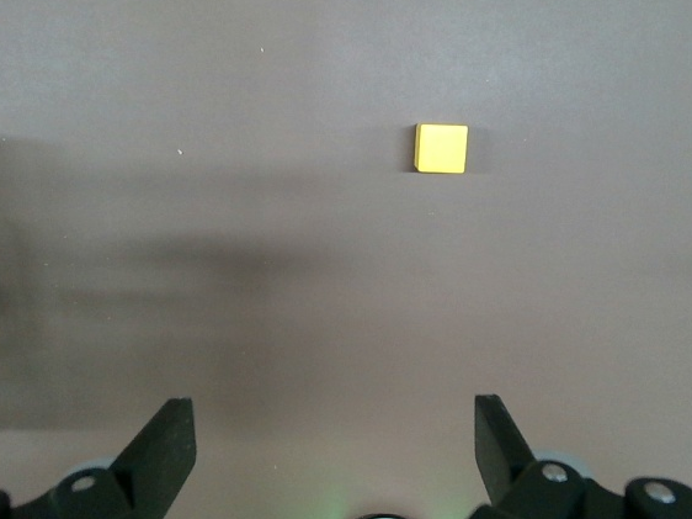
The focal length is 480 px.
Prompt: Seen from my wrist camera, is the yellow block above or below my line, and how far? Reply in plain English.
Response: Around 10.9 centimeters up, I think.

Prompt: The yellow block: left or right of the hand? Reply in plain English.
Response: Right, no doubt.

Prompt: Determine the axial distance between the fingertips and the yellow block. Reply in plain English.
Response: 35.7 centimeters or so.

